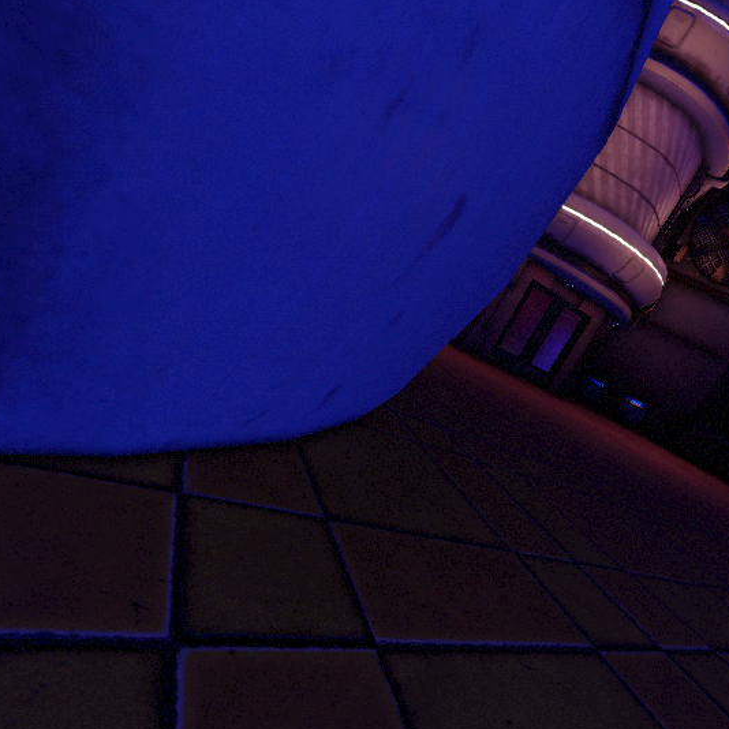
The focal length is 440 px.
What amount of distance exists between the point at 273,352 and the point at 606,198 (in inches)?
505

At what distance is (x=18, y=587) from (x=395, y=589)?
0.84 meters

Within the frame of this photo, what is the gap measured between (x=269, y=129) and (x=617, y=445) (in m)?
9.08

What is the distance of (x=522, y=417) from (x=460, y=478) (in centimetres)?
357

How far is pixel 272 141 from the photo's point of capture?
2.46ft

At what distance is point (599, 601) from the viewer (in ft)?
5.56

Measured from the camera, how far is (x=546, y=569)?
1.74 metres

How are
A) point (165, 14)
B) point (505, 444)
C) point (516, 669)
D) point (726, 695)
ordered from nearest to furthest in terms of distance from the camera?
point (165, 14), point (516, 669), point (726, 695), point (505, 444)

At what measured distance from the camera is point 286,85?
2.31ft

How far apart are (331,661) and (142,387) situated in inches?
28.1

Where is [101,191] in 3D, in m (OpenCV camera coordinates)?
(-0.40, -0.26, 0.69)

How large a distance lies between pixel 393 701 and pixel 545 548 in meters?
1.34

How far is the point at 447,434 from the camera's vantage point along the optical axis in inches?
117

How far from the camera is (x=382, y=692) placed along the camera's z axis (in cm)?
86

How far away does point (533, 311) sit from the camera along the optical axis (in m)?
12.6

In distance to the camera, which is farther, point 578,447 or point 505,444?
point 578,447

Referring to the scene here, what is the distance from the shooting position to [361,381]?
1.60 metres

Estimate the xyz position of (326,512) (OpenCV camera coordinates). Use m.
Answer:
(-0.12, 0.48, 1.39)

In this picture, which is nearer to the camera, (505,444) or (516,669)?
(516,669)

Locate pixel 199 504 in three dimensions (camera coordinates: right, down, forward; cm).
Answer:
(-43, 37, 115)

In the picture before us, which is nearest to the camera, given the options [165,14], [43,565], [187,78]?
[165,14]

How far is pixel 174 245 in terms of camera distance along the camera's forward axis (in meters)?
0.80

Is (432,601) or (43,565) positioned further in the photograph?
(432,601)
